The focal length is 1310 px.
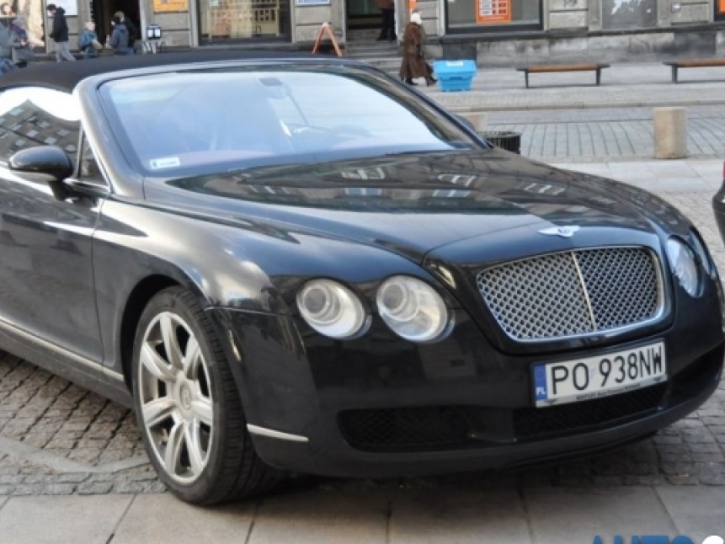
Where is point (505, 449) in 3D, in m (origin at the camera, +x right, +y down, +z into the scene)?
(0.44, 0.55, 4.06)

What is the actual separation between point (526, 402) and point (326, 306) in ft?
2.25

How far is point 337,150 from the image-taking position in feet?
17.5

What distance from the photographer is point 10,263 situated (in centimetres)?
553

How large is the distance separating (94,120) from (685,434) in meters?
2.65

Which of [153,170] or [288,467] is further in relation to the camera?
[153,170]

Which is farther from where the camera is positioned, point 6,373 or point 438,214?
point 6,373

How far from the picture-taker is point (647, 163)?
46.0 ft

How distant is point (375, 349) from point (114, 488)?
4.40 feet

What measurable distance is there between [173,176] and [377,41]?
90.8 feet

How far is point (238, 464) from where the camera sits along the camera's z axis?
4.27 m

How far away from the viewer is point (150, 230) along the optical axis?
459cm

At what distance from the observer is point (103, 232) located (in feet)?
15.8

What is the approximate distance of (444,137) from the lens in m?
5.71

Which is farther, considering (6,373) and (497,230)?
(6,373)

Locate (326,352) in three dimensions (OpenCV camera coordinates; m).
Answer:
(-0.11, 0.24, 3.96)

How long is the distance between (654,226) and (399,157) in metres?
1.20

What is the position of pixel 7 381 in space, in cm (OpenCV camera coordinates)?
(-172, 53, 633)

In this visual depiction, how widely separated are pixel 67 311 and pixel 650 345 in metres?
2.25

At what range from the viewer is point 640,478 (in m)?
4.66

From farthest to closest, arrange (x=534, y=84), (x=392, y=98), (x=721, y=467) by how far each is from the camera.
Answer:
(x=534, y=84)
(x=392, y=98)
(x=721, y=467)

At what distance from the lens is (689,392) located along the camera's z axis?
14.8 ft

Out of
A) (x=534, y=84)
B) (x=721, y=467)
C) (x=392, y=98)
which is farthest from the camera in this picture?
(x=534, y=84)
